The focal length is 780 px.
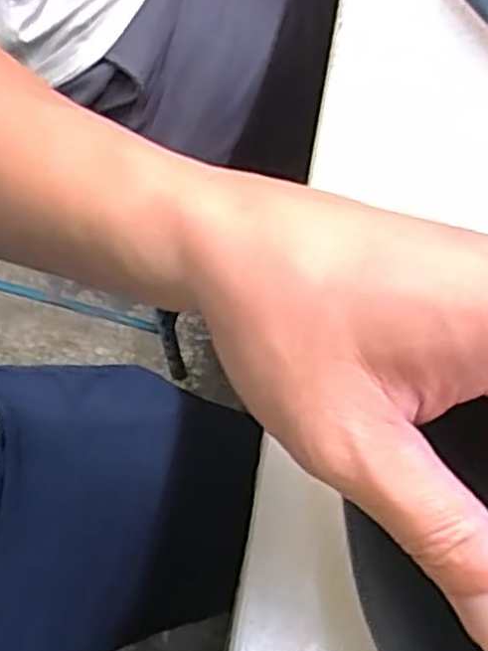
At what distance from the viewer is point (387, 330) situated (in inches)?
7.40

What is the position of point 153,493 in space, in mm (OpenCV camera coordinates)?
(-60, 112, 512)

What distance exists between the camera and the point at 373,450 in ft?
0.63

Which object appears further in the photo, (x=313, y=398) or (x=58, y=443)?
(x=58, y=443)

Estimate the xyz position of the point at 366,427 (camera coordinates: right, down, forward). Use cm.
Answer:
(3.0, 2.5, 19.3)

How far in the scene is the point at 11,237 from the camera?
26.3cm

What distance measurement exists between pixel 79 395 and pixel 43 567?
0.12m

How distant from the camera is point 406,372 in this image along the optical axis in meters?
0.19

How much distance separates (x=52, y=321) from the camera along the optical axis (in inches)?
45.62

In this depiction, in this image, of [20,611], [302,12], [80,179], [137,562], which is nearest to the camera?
[80,179]

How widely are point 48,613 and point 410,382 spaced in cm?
32.6

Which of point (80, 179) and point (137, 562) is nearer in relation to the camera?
point (80, 179)

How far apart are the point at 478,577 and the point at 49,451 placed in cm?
31.6

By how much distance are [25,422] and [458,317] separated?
34.5 centimetres

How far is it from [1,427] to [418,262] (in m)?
0.34

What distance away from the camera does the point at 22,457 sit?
45.3 centimetres

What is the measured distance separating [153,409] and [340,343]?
13.47 inches

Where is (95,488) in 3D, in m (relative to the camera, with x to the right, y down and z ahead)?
(-0.090, 0.099, 0.465)

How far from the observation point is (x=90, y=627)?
1.589 feet

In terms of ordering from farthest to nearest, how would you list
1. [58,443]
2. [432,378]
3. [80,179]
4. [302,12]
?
1. [302,12]
2. [58,443]
3. [80,179]
4. [432,378]

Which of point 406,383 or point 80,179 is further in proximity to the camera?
point 80,179

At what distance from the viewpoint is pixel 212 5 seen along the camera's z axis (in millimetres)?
610

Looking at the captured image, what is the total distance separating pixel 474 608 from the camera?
200mm
